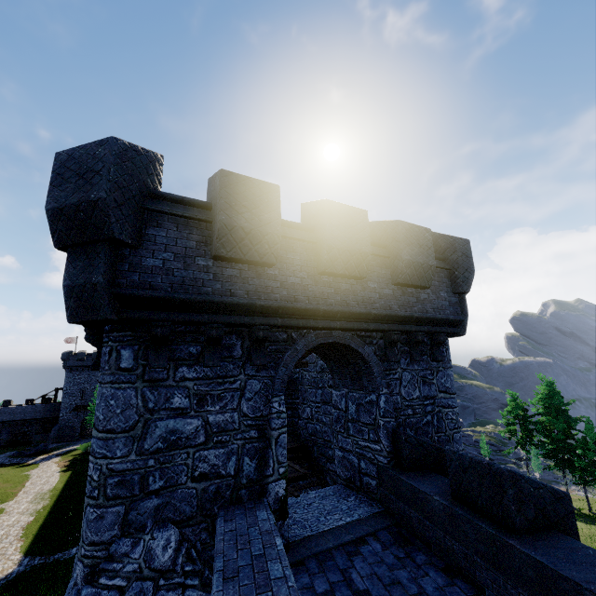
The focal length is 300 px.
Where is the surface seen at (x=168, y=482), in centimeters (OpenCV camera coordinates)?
(-233, 331, 534)

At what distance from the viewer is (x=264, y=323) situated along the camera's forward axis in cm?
643

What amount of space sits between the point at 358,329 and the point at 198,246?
4.37 m

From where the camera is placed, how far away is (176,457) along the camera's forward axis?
18.0 ft

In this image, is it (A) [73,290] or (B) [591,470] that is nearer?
(A) [73,290]

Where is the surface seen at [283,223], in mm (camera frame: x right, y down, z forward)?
(-347, -1781, 7168)

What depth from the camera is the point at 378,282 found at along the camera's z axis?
8242mm

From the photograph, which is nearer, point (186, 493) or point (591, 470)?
point (186, 493)

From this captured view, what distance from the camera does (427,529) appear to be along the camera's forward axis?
5926 mm

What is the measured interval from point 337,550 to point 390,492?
77.3 inches

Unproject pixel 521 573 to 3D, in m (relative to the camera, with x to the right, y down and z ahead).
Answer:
(3.08, 3.79, 4.10)

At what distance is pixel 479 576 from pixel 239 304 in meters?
6.12

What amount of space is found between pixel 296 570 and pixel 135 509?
3.06 meters

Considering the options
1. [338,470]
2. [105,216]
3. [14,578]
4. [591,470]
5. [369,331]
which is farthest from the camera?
[591,470]

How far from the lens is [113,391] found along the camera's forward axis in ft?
17.3

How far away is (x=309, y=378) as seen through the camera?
46.5 ft

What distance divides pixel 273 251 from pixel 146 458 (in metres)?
4.54

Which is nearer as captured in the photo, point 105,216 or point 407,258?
point 105,216

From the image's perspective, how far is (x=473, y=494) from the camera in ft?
17.0

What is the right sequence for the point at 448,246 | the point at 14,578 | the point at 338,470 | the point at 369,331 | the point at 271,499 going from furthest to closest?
the point at 14,578, the point at 448,246, the point at 338,470, the point at 369,331, the point at 271,499

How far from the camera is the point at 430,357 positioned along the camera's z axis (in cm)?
934

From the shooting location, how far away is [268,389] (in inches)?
260

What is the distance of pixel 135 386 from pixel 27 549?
1166 inches
